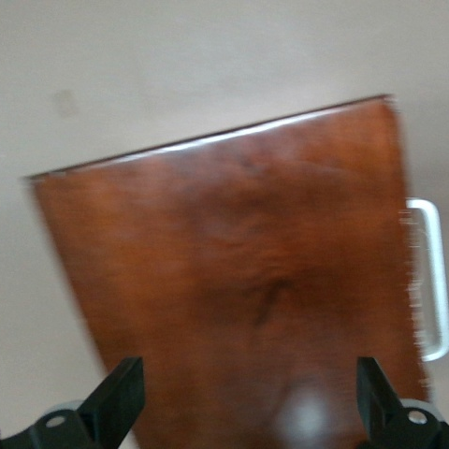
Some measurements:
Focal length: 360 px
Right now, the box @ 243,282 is 0.11 m from the gripper tips.
